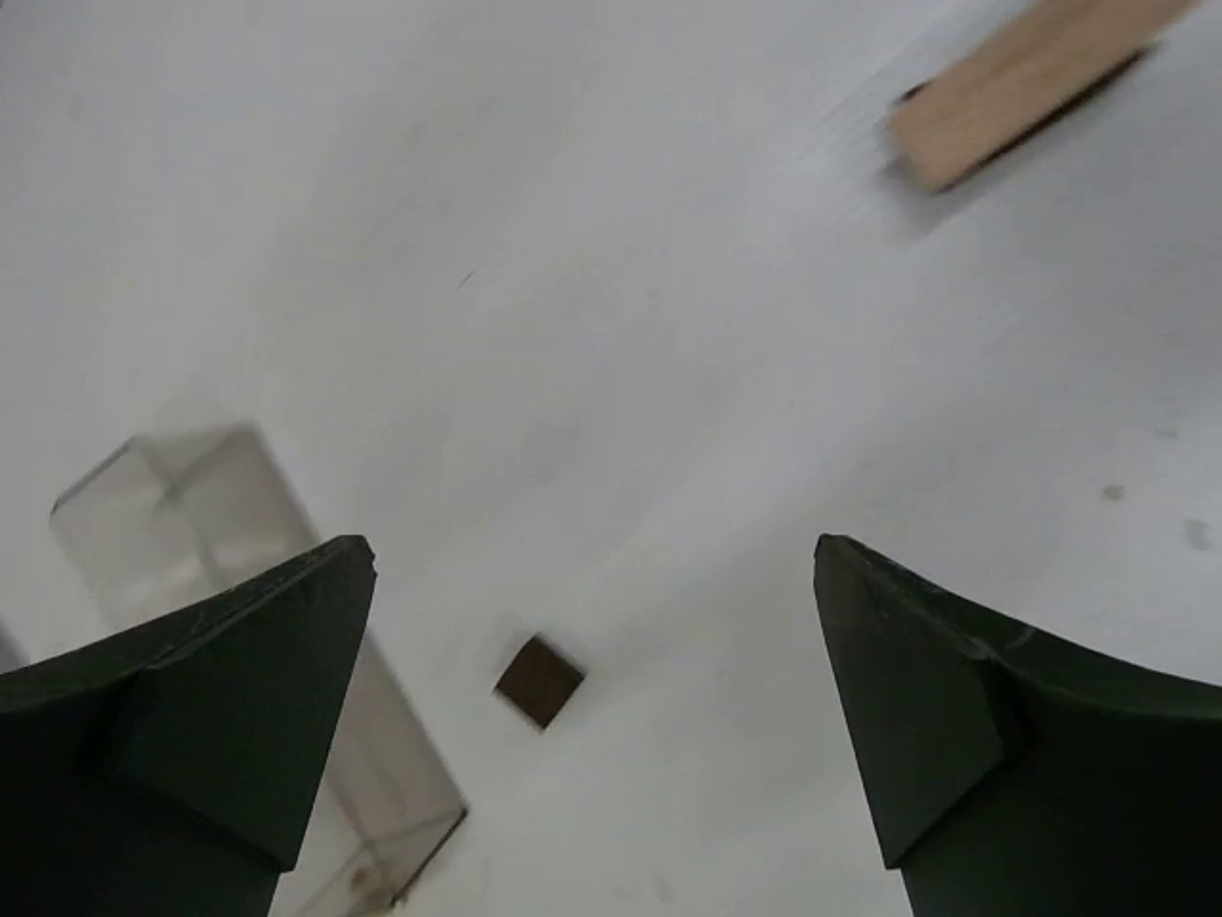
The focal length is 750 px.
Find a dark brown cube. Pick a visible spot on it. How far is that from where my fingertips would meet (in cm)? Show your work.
Where the fingertips would meet: at (587, 551), depth ~ 14.9 cm
Dark brown cube: at (541, 679), depth ~ 32.6 cm
Ahead = object depth - fingertip depth = 32.6 - 14.9 = 17.7 cm
Right of the fingertips ~ -2.7 cm
Down from the fingertips ~ 7.5 cm
Straight-line distance = sqrt(ahead**2 + right**2 + down**2) = sqrt(17.7**2 + (-2.7)**2 + 7.5**2) = 19.4 cm
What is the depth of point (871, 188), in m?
0.255
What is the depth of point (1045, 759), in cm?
7.0
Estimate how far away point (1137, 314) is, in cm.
23.6
